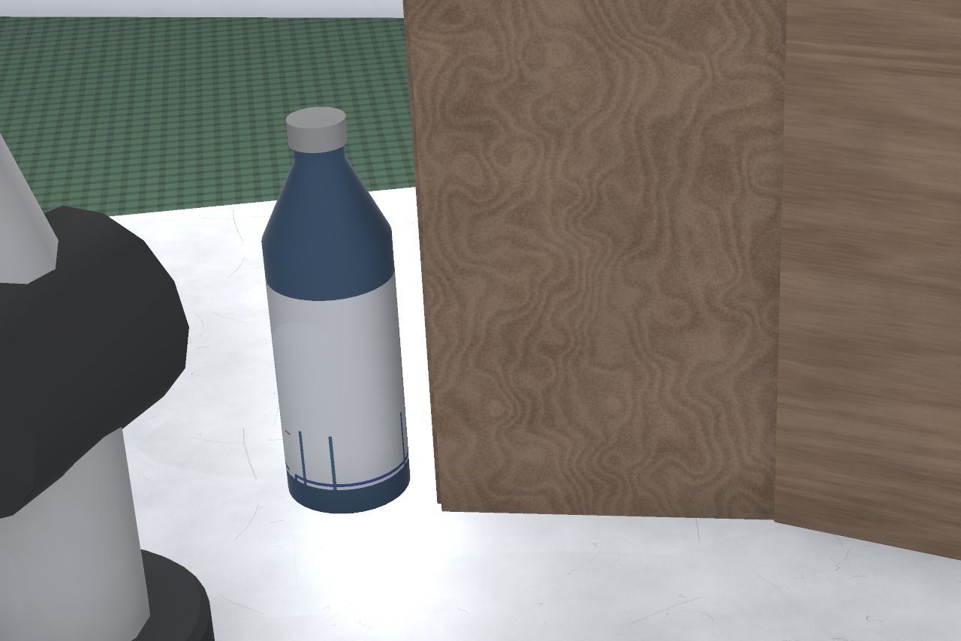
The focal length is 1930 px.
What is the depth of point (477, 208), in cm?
94.5
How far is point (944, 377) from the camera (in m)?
0.920
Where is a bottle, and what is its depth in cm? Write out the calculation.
Pixel: (335, 327)
Endpoints: (315, 107), (349, 513)
Size in pixels = sqrt((349 - 315)**2 + (513 - 107)**2) = 407 px
Actual size ~ 21.8 cm
Depth = focal length * actual size / size in pixels = 1930 * 21.8 / 407 = 103.4 cm
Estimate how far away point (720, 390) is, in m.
0.975
